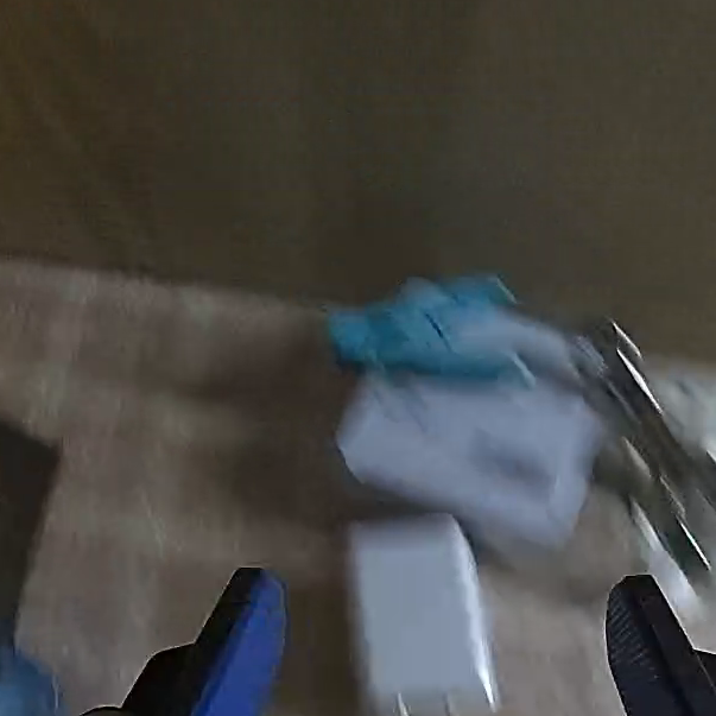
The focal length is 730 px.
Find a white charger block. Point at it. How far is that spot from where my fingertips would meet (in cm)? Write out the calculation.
Where the fingertips would meet: pixel (439, 577), depth ≈ 13.1 cm
White charger block: pixel (411, 570), depth ≈ 19.0 cm
Ahead = object depth - fingertip depth = 19.0 - 13.1 = 5.9 cm
Right of the fingertips ≈ -0.8 cm
Down from the fingertips ≈ 1.4 cm
Distance = √(ahead² + right² + down²) = √(5.9² + (-0.8)² + 1.4²) = 6.1 cm
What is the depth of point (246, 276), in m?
0.236
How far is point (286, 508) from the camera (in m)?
0.214
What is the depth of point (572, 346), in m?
0.218
